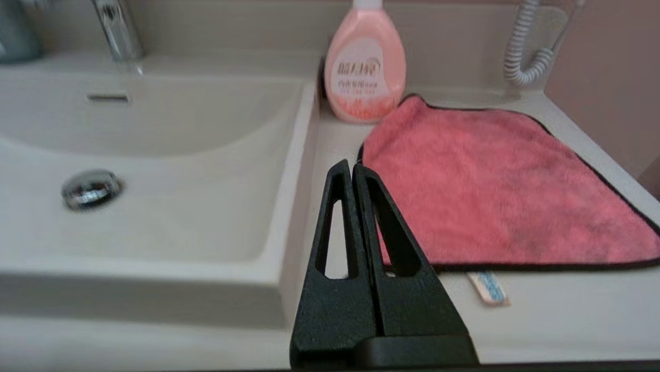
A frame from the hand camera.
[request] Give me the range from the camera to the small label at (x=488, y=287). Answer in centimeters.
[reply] It's roughly 27.0 centimeters from the lens.
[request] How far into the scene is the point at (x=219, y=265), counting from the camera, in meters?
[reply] It's 0.222 meters away.
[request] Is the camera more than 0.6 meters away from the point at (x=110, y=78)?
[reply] nope
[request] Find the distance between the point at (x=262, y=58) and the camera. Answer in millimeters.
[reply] 506 millimeters or so.
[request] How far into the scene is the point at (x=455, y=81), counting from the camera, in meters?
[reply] It's about 0.527 meters away.
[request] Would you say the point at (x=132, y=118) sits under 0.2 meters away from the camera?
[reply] nope
